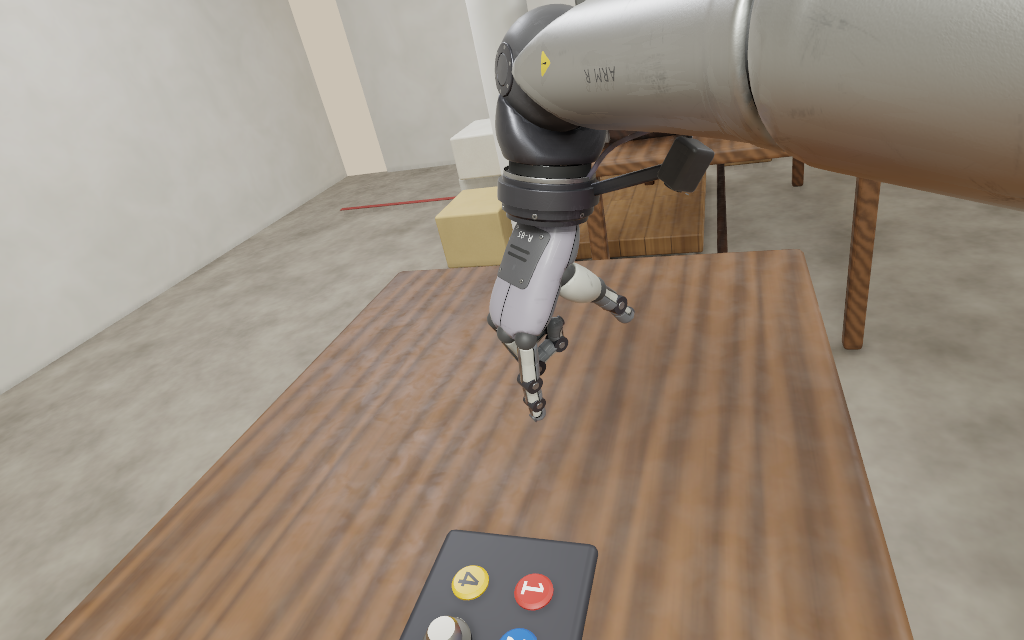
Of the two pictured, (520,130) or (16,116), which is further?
(16,116)

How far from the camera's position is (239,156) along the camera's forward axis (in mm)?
4671

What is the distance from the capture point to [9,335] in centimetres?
314.2

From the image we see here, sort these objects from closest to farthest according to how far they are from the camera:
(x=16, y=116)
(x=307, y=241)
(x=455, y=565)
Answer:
1. (x=455, y=565)
2. (x=16, y=116)
3. (x=307, y=241)

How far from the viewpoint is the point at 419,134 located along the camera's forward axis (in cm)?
550.1

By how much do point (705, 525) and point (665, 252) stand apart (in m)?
2.480

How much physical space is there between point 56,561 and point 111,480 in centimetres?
37.4

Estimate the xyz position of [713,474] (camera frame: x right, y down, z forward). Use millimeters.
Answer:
(237, 182, 690)

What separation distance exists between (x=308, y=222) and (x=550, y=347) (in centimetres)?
477.0

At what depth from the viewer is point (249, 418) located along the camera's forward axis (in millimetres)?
2425

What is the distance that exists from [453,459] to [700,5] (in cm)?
69.7

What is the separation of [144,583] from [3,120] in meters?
3.597

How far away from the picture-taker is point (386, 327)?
46.65 inches

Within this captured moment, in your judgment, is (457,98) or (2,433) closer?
(2,433)

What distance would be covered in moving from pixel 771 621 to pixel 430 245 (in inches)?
134.51

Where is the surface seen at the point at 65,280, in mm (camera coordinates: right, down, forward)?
(-2600, -230, 3416)

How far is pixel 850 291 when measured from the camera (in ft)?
6.354

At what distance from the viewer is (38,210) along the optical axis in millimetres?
3289

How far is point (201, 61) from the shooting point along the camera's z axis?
4.347 meters

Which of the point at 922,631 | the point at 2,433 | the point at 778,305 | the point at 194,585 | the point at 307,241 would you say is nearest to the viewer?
the point at 194,585

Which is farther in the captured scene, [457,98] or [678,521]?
[457,98]

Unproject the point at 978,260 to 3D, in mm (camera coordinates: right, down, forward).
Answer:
(1890, -241, 2377)

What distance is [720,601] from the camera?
55.6cm
